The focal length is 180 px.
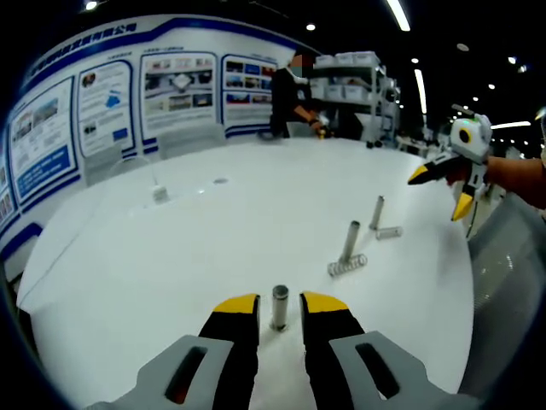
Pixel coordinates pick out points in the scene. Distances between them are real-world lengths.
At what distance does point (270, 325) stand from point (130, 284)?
0.599ft

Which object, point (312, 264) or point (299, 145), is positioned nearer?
point (312, 264)

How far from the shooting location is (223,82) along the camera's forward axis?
177.5 cm

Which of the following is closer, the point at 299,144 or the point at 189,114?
the point at 299,144

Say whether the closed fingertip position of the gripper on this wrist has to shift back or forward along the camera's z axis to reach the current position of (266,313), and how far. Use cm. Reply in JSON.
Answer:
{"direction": "forward", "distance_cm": 3.8}

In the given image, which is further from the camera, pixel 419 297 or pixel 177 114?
pixel 177 114

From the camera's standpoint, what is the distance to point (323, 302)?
9.0 centimetres

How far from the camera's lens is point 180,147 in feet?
2.876

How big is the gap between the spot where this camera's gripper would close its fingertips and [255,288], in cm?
7.6

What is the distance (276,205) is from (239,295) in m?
0.206

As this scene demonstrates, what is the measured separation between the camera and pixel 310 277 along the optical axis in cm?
19.5

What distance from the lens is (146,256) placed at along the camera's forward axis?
0.208 m

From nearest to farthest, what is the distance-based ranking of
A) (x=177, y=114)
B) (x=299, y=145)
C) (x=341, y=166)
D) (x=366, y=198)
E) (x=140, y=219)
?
(x=140, y=219)
(x=366, y=198)
(x=341, y=166)
(x=299, y=145)
(x=177, y=114)

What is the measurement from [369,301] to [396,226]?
16.1cm

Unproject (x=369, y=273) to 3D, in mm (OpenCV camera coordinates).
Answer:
(116, 79, 193)

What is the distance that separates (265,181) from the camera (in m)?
0.465

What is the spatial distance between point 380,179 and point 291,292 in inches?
19.97

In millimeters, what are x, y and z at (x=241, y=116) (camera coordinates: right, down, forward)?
(-466, -1237, 2164)

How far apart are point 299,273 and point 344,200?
230 mm

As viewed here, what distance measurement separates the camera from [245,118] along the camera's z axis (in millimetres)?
2217

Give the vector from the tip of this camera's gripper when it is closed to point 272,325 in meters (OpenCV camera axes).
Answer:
(-0.007, 0.048, 0.026)

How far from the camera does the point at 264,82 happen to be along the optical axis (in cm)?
215.6

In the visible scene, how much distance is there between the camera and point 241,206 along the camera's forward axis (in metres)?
0.345

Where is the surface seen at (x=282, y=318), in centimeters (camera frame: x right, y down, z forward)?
(0.5, 8.5, 12.4)

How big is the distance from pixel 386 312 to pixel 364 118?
2618mm

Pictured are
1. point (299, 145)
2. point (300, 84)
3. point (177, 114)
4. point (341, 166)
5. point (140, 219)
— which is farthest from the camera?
point (177, 114)

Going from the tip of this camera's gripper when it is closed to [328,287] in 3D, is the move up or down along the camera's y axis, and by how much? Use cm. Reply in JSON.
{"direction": "down", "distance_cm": 2.7}
